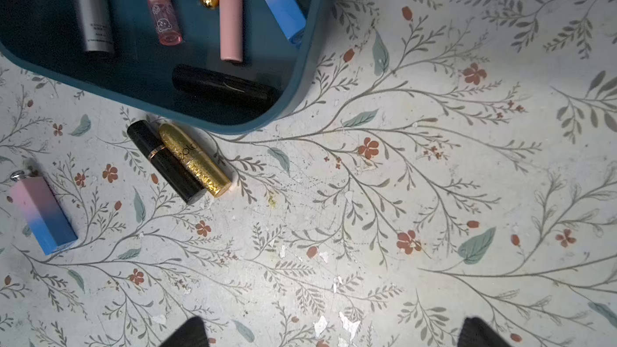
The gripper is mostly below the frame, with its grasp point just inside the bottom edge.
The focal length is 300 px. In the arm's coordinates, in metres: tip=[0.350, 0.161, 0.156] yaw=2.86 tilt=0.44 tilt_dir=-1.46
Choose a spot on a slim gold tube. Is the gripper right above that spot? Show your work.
Slim gold tube: pixel (176, 140)
Spot straight below the gripper: (371, 223)
Gap right in the image ≈ -0.158 m
Gap up in the image ≈ 0.060 m
Image right, in the arm's axes = (cos(yaw), sin(yaw)) = (cos(2.86), sin(2.86)) = (-0.961, 0.278)
Image up, in the arm's axes = (-sin(yaw), cos(yaw)) = (-0.278, -0.961)
Move = gap right × image right + gap up × image up = -0.158 × (-0.961, 0.278) + 0.060 × (-0.278, -0.961) = (0.135, -0.102) m
Target = tip + move = (0.350, 0.161) + (0.135, -0.102) = (0.485, 0.059) m
Length of the move = √(0.135² + (-0.102)²) = 0.169 m
Lined up (within 0.02 m)? 0.169 ≥ 0.02, so no
